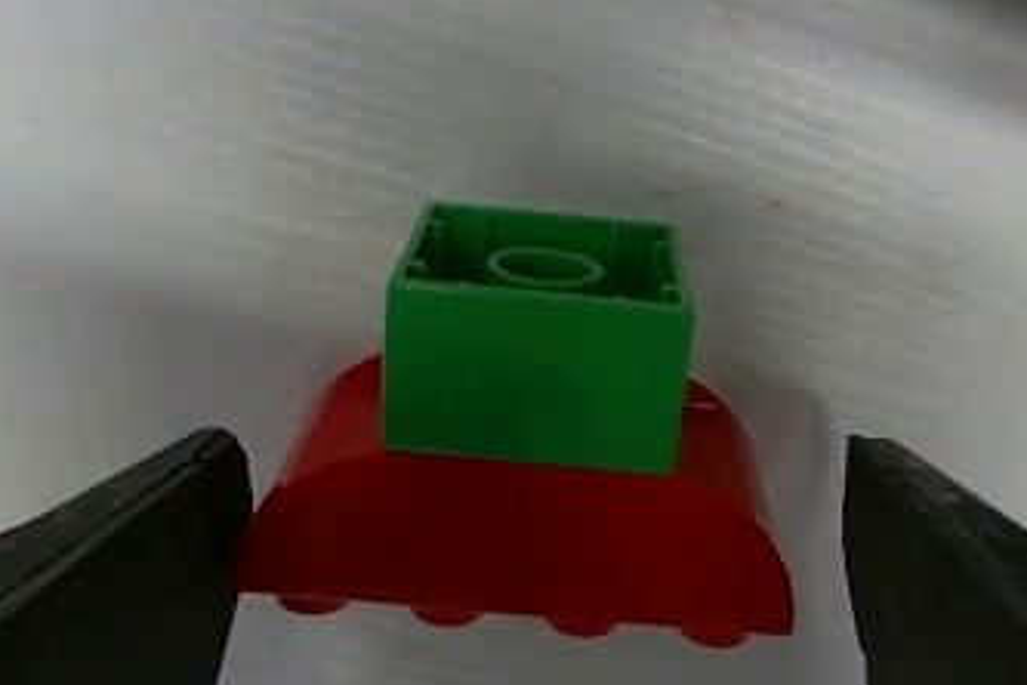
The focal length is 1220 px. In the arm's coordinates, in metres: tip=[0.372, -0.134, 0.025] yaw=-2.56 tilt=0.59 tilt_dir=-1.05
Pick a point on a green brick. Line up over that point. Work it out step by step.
Green brick: pixel (541, 328)
Going straight down, the gripper lands at: (541, 462)
Gap right in the image ≈ 0.000 m
Gap up in the image ≈ 0.022 m
Image right, in the arm's axes = (cos(yaw), sin(yaw)) = (cos(-2.56), sin(-2.56)) = (-0.836, -0.549)
Image up, in the arm's axes = (-sin(yaw), cos(yaw)) = (0.549, -0.836)
Move = gap right × image right + gap up × image up = 0.000 × (-0.836, -0.549) + 0.022 × (0.549, -0.836) = (0.012, -0.018) m
Target = tip + move = (0.372, -0.134) + (0.012, -0.018) = (0.384, -0.152) m
Length of the move = √(0.012² + (-0.018)²) = 0.022 m
Lined up before the move (within 0.02 m)? 0.022 ≥ 0.02, so no
